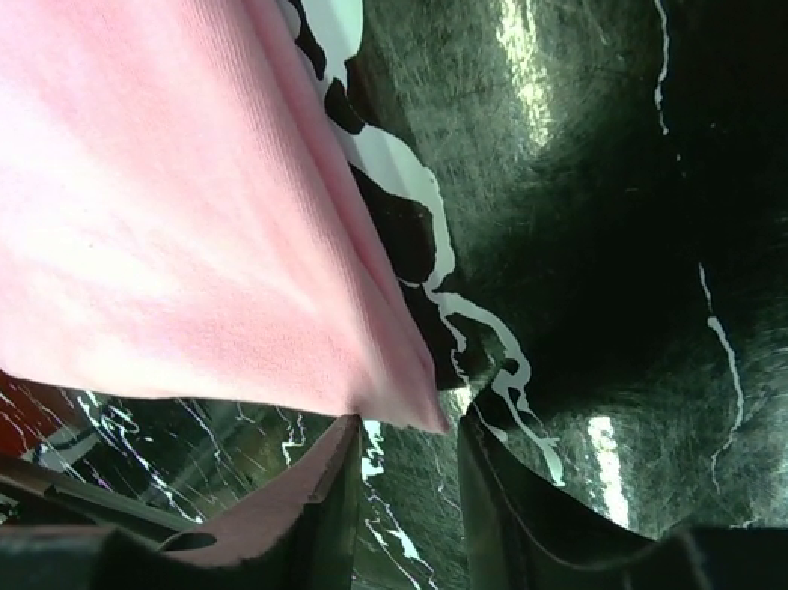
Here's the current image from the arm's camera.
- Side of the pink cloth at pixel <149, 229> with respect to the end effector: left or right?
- left
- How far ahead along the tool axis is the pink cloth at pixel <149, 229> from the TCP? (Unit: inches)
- approximately 1.5 in
